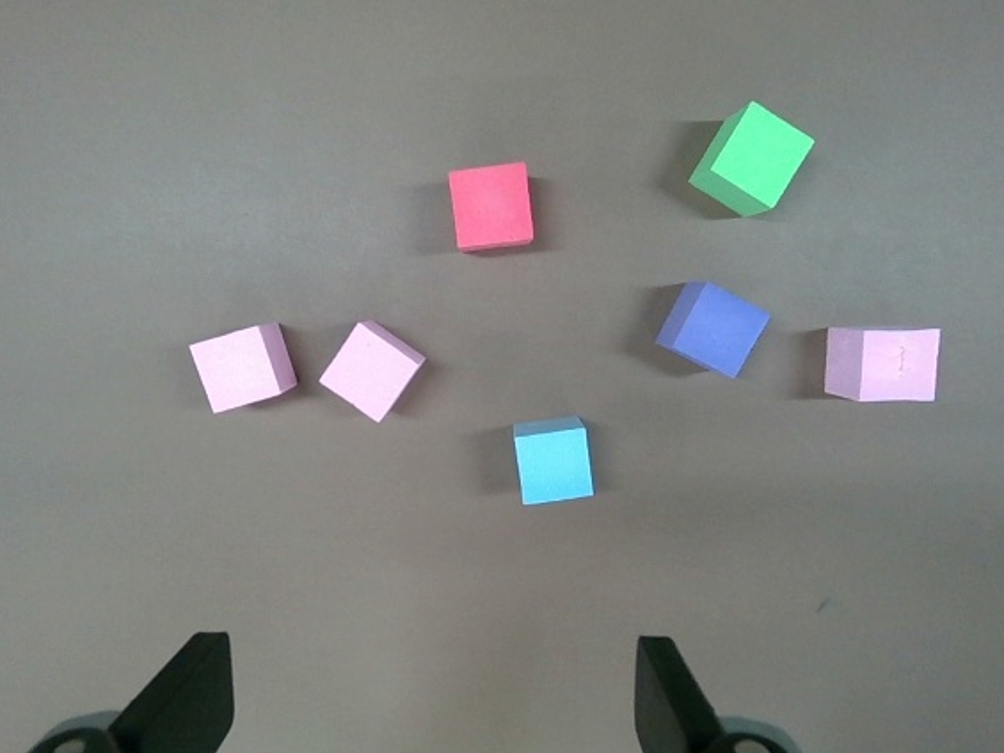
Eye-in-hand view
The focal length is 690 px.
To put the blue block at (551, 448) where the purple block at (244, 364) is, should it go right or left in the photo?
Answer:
left
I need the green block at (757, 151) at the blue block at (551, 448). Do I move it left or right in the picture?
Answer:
left
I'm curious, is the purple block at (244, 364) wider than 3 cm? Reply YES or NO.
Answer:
YES
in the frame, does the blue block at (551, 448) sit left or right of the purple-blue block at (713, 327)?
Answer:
left
